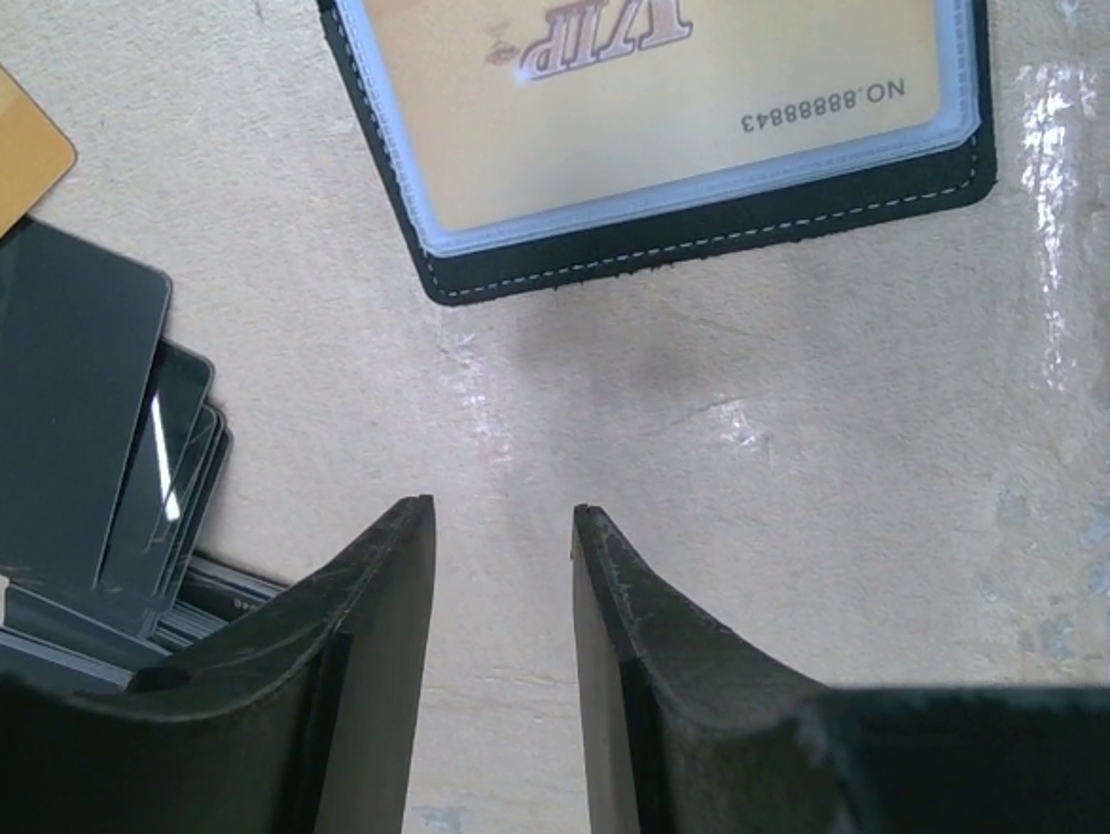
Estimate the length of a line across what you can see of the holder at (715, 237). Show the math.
Real span: about 10.5 cm
Opposite edges: (357, 114), (989, 114)
Span in the image = 989 - 357 = 632 px
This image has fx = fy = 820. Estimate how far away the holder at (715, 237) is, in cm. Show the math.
Depth = focal length * real span / span in the image = 820 * 10.5 / 632 = 13.6 cm
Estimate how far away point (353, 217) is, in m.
0.163
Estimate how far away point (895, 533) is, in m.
0.172
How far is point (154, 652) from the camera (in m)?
0.213
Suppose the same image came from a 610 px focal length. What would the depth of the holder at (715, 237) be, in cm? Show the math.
Depth = focal length * real span / span in the image = 610 * 10.5 / 632 = 10.1 cm
